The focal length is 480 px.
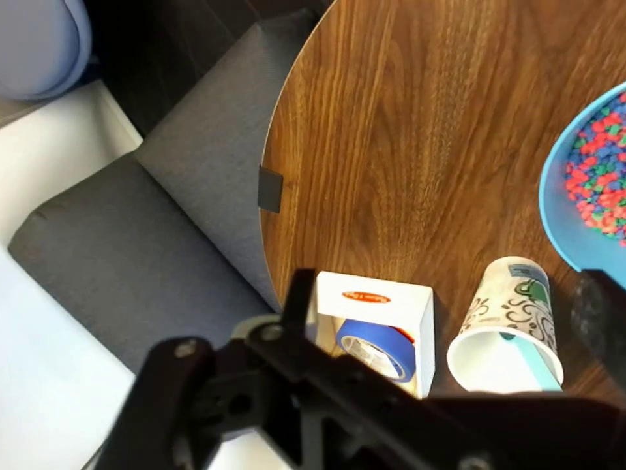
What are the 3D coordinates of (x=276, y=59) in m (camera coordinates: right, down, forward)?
(-0.087, -0.431, 1.187)

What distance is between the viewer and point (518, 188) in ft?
1.31

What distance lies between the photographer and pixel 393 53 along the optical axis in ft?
1.26

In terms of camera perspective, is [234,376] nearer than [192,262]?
Yes

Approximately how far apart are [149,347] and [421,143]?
1.29 metres

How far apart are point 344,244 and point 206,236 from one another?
1166 millimetres

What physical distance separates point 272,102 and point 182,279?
623 millimetres

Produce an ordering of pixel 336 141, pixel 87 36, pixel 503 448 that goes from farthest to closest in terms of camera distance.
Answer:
pixel 87 36, pixel 336 141, pixel 503 448

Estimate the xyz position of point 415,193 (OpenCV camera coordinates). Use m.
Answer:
(0.097, -0.039, 0.445)

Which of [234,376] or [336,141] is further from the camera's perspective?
[336,141]

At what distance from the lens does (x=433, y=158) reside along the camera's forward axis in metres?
0.42

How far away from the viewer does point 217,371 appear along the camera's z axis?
11.2 centimetres

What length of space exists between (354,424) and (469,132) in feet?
1.16

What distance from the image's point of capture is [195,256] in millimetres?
1552

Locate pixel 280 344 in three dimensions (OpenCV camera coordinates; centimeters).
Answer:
(-0.7, 2.5, 11.2)

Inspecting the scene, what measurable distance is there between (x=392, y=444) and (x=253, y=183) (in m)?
1.31

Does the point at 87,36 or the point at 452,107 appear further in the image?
the point at 87,36

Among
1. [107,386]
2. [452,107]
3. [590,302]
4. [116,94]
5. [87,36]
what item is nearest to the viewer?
[590,302]

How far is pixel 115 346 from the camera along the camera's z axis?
151.6 cm

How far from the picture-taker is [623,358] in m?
0.13

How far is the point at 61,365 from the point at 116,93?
1.05 metres

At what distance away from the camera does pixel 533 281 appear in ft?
1.33

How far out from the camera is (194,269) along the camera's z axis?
1532 mm
